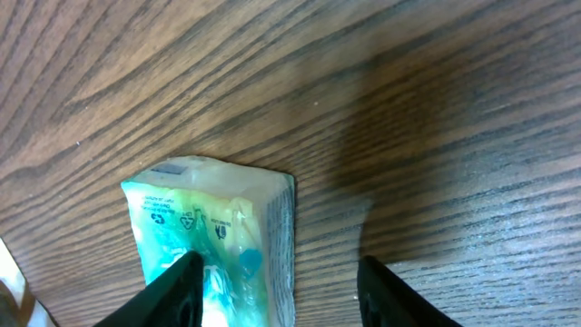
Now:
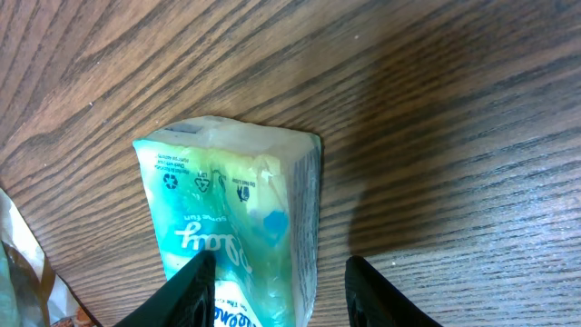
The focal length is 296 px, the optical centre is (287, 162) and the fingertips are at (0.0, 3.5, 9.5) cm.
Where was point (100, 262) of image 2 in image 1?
[81, 288]
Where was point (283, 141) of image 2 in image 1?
[257, 183]
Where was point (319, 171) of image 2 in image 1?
[292, 207]
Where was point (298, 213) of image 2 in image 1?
[272, 247]
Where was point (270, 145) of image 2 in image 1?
[245, 188]
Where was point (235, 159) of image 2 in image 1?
[214, 201]
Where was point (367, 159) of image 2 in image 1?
[341, 201]
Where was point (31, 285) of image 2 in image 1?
[10, 312]
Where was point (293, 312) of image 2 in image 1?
out of view
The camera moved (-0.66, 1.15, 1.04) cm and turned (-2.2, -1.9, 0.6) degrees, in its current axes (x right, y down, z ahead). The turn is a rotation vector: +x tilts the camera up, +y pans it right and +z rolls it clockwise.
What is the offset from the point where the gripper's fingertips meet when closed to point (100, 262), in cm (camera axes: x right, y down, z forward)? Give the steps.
Match in image 1: (81, 288)
Lens distortion: small, but the shift is too small to rely on once the turn is undone
Depth by eye: about 16.9 cm
Right of the camera: about -10.9 cm
Down from the camera: about 5.8 cm
Offset = (right, down, depth) - fingertips = (-10.9, 5.8, 16.9) - (0.0, 3.5, 9.5) = (-10.9, 2.3, 7.4) cm
Between the fingers? no
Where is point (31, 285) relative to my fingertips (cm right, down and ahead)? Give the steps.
Match in image 1: (10, 312)
Lens distortion: small, but the shift is too small to rely on once the turn is undone
Depth by eye: about 18.4 cm
Right of the camera: about -16.2 cm
Down from the camera: about 7.8 cm
Offset = (right, down, depth) - fingertips = (-16.2, 7.8, 18.4) - (0.0, 3.5, 9.5) = (-16.2, 4.3, 8.9) cm
Between the fingers? no
